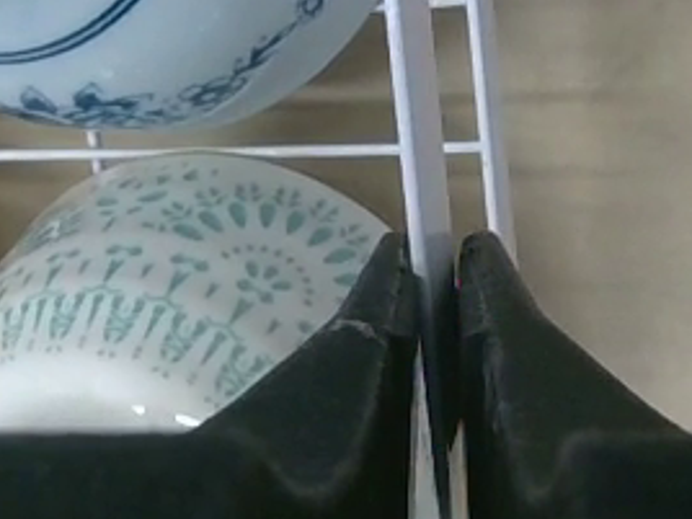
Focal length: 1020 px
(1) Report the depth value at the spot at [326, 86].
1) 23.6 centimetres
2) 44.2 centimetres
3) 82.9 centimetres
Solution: 1)
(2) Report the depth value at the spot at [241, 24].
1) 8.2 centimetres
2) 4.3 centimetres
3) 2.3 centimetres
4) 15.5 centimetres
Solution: 4)
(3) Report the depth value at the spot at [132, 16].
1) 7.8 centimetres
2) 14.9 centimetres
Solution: 2)
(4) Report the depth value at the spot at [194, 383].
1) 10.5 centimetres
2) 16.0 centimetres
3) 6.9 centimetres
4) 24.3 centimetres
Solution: 2)
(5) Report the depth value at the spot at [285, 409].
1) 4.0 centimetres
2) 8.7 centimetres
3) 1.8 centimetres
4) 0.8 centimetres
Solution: 2)
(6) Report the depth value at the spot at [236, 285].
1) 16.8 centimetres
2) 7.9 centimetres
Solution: 1)
